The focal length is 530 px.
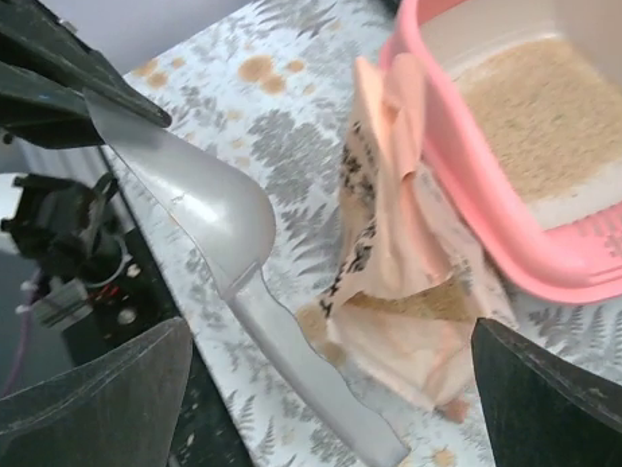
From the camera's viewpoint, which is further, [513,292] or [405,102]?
[513,292]

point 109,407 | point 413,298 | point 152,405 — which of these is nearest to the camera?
point 109,407

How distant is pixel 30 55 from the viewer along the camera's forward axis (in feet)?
0.780

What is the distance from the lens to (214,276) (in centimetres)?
23.3

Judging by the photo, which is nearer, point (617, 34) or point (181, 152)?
point (181, 152)

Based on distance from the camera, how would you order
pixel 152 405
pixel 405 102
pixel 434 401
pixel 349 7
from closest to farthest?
pixel 152 405, pixel 405 102, pixel 434 401, pixel 349 7

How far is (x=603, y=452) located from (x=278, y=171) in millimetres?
581

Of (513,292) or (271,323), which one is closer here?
(271,323)

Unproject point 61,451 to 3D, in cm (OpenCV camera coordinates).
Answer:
(-3.8, 3.3, 8.0)

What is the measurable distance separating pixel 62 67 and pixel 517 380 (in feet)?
0.743

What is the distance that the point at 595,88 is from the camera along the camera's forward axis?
58.9 centimetres

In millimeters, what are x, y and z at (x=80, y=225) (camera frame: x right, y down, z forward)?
(-221, -7, 516)

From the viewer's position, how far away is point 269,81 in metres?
0.705

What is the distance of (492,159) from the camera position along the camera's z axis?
44.2 cm

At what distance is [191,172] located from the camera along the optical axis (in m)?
0.234

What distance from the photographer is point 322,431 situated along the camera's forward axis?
0.493 m

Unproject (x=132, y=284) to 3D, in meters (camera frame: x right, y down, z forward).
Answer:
(-0.202, 0.059, 0.606)

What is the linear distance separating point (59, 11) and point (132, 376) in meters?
0.724

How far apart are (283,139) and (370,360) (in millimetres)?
371

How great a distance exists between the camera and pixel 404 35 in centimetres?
49.7

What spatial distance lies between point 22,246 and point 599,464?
1.736 feet

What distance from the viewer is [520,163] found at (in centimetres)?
56.3

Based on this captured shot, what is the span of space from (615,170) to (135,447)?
1.886ft
